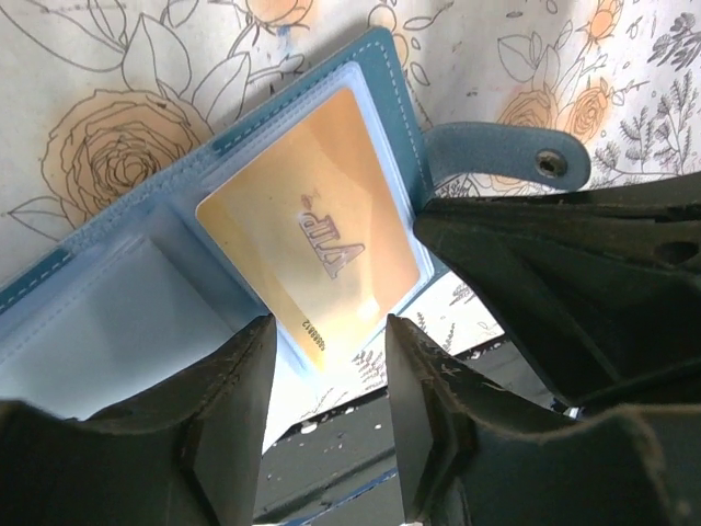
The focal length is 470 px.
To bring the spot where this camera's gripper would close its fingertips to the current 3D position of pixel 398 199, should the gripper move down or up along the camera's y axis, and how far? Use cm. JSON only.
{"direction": "up", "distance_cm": 4.1}

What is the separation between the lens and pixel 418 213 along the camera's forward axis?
0.545 ft

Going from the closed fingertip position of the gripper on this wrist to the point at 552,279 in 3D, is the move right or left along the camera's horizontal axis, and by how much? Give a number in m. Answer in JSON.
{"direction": "right", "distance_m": 0.066}

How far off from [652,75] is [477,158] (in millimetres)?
132

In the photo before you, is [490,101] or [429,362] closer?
[429,362]

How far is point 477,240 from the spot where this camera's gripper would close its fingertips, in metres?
0.05

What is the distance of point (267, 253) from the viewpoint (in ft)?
0.43

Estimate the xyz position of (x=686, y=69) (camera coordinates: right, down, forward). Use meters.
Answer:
(0.168, -0.097, 0.238)

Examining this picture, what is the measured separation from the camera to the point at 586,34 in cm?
18.5

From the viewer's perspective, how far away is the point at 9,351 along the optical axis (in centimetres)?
10.7

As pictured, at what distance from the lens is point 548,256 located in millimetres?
136

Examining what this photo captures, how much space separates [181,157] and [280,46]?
38mm

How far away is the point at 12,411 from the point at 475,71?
16.4 cm

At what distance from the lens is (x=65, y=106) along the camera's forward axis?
0.10 metres

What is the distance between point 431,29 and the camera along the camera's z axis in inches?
5.68

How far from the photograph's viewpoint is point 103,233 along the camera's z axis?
11.2cm

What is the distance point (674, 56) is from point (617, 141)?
0.05 metres

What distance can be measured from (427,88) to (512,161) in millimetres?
36

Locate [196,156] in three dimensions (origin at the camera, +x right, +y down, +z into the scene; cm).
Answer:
(-3.8, -2.6, 11.5)

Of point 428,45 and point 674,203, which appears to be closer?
point 674,203

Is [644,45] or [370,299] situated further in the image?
[644,45]

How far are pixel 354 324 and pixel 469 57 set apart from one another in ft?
0.32

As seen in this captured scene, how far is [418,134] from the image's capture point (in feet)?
0.50

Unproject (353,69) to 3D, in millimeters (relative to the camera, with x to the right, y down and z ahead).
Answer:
(1, -52, 126)

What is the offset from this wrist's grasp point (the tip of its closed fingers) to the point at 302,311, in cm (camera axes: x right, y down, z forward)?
(-1.0, -0.5, 0.1)

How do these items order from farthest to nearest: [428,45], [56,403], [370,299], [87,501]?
[370,299], [428,45], [56,403], [87,501]

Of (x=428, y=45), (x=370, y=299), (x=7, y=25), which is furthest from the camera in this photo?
(x=370, y=299)
